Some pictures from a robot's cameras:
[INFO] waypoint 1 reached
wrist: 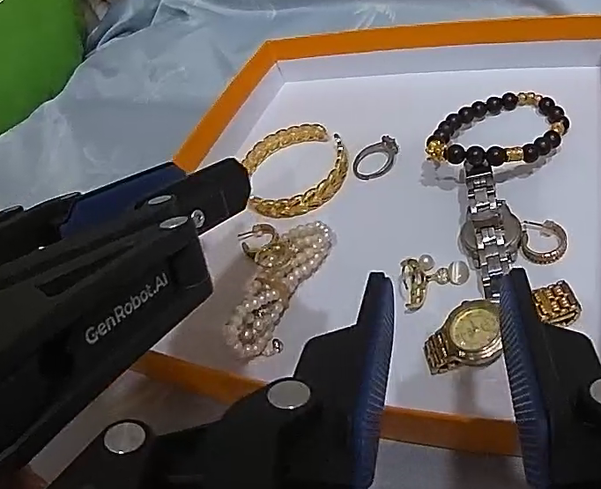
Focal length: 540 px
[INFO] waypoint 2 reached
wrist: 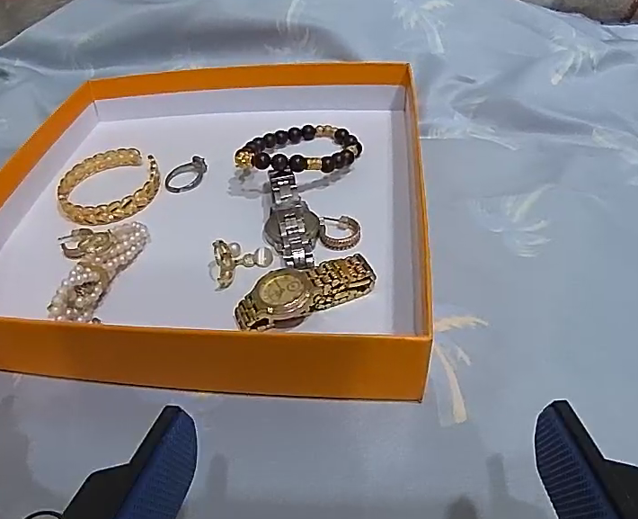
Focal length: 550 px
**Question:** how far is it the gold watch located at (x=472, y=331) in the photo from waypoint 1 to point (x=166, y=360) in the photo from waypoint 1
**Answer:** Somewhere around 4.1 in.

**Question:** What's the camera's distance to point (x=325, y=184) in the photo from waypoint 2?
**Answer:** About 10.6 in from the camera.

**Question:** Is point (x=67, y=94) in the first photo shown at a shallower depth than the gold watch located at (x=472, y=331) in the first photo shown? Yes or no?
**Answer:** no

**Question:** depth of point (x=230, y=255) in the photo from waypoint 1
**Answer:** That's 9.8 in.

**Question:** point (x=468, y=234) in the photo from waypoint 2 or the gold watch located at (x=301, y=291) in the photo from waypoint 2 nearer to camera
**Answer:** The gold watch located at (x=301, y=291) in the photo from waypoint 2, by the look of it.

